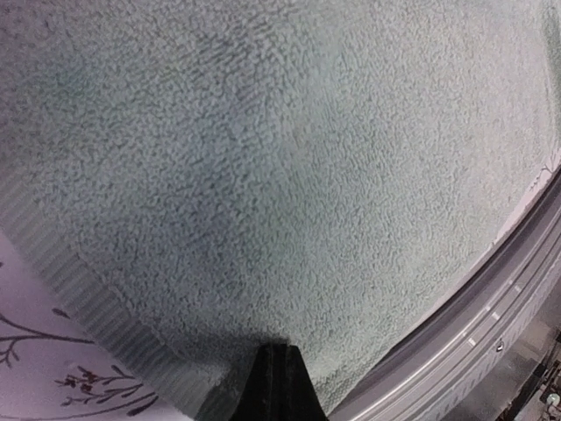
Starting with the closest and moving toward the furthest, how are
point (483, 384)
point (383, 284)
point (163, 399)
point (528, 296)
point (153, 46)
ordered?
point (153, 46)
point (163, 399)
point (383, 284)
point (528, 296)
point (483, 384)

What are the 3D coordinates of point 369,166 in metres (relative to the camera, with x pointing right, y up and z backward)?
(0.029, 0.013, -0.090)

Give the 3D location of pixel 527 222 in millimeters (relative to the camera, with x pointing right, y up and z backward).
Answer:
(197, -13, -179)

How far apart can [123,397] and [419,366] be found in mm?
155

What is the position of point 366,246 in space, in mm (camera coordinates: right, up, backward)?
(30, -13, -98)

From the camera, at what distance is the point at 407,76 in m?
0.088

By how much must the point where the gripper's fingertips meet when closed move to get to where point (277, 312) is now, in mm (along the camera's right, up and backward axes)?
(0, 18, 2)

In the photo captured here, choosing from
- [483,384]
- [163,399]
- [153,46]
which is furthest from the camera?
[483,384]

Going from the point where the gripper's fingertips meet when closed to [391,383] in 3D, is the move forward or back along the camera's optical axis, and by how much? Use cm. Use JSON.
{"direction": "forward", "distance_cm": 4.6}

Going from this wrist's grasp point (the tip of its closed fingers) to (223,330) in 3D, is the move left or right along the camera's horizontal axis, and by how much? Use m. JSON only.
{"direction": "left", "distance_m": 0.017}

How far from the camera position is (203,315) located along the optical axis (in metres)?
0.083

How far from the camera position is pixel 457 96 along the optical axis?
3.90 inches

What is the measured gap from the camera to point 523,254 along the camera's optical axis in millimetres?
172

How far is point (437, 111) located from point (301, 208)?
0.211 feet

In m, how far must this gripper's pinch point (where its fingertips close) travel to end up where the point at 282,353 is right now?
0.007

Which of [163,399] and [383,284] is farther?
[383,284]

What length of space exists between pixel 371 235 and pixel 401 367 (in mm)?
100

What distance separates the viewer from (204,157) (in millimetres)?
72

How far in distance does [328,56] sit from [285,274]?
6.5cm

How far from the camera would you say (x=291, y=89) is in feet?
0.248

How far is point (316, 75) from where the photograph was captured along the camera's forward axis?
0.253 ft

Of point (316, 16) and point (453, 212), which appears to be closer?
point (316, 16)

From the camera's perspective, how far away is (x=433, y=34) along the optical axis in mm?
89

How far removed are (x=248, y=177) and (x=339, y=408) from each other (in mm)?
133

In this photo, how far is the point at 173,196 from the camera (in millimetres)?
72

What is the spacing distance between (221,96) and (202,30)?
1.8 cm

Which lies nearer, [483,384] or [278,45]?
[278,45]
